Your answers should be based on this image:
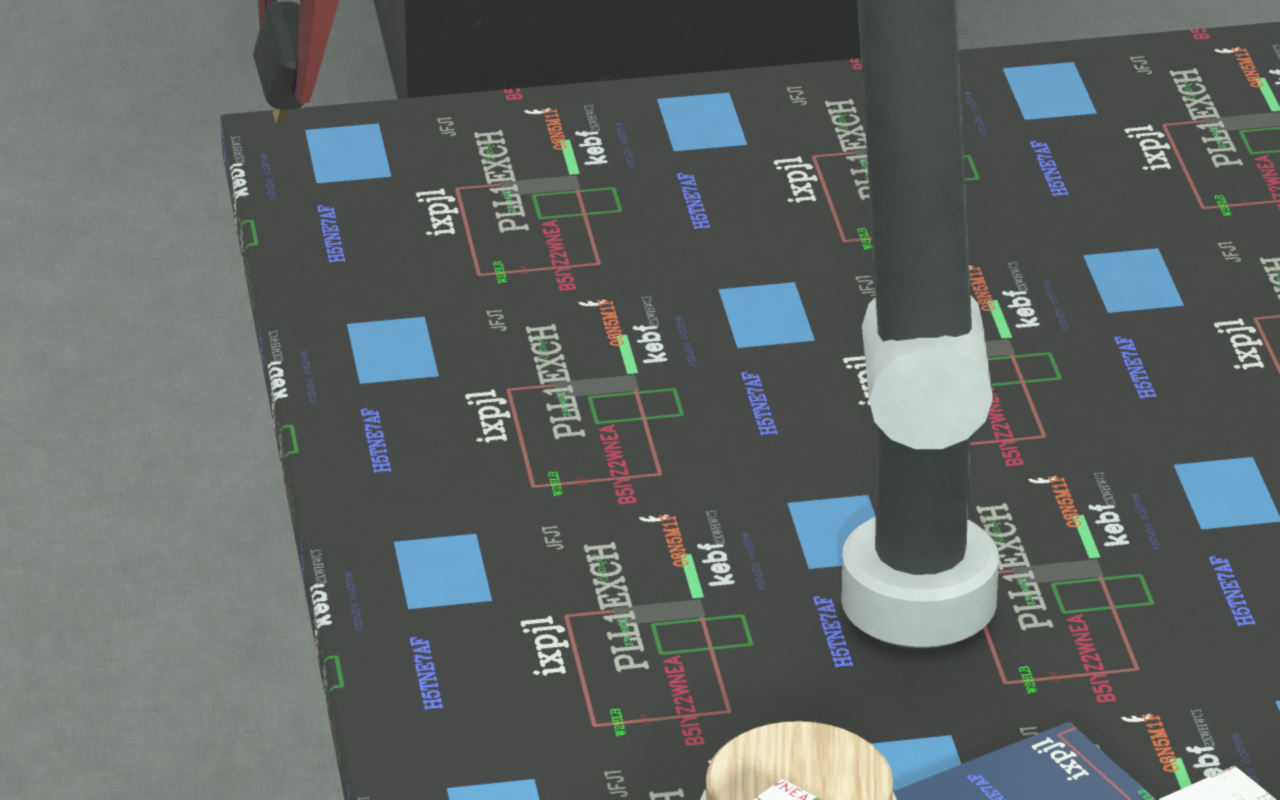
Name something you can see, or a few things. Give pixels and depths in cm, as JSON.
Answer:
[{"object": "charger", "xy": [279, 56], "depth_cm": 238.3}]

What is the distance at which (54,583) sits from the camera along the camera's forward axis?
4.161 metres

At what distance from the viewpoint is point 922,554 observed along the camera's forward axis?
254.4cm

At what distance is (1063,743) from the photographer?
239.3cm

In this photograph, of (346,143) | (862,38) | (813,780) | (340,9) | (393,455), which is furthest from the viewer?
(340,9)

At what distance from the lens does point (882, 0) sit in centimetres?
237.5

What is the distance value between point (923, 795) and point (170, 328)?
2173 mm

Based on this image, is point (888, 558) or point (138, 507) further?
point (138, 507)

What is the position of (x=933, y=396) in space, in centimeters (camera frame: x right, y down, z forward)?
(13.7, -0.2, 248.1)

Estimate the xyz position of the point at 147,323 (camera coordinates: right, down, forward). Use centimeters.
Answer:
(-41.4, -6.4, 446.5)

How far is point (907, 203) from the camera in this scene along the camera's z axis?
7.980 ft

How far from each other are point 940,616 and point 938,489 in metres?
0.065

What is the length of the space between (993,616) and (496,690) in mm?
247

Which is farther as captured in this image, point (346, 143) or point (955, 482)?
point (346, 143)

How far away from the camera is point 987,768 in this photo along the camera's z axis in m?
2.378

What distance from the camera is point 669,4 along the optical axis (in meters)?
4.651

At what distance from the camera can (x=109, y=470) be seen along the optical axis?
4288mm

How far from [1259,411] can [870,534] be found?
260 mm
